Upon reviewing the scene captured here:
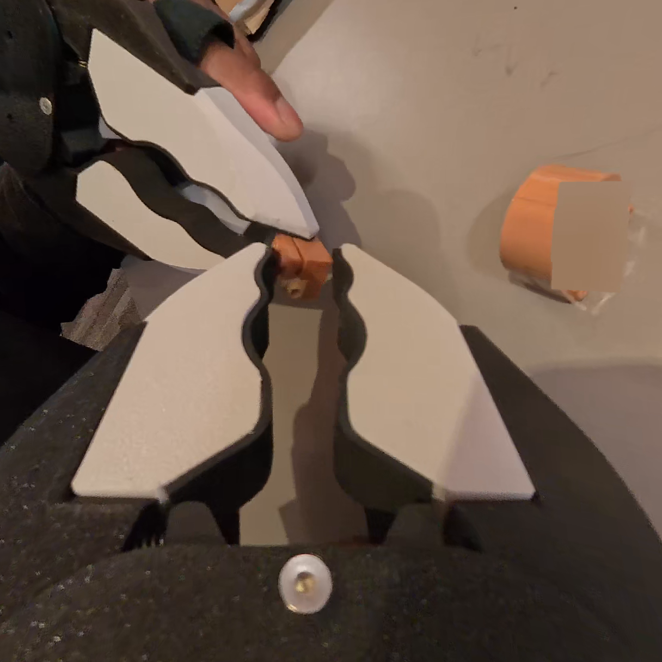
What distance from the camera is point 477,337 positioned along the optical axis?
0.312ft

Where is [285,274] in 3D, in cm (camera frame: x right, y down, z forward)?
(-1.5, -2.0, 13.9)

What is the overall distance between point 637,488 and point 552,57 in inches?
5.44

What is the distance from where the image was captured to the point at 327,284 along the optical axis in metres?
0.194

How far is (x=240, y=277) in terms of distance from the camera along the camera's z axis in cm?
10.6

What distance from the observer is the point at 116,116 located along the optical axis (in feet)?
0.441

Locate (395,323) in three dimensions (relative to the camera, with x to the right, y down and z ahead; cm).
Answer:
(1.4, -0.3, 9.6)

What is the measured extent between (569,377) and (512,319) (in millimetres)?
23

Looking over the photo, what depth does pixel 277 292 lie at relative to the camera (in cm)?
21.3

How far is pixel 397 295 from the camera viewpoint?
0.104 meters

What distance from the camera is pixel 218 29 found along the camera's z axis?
13.7cm

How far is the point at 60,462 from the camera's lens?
6.6 cm

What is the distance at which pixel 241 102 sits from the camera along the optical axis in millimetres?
141

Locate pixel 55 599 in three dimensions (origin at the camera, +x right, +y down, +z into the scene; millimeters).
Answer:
(-30, 28, 50)
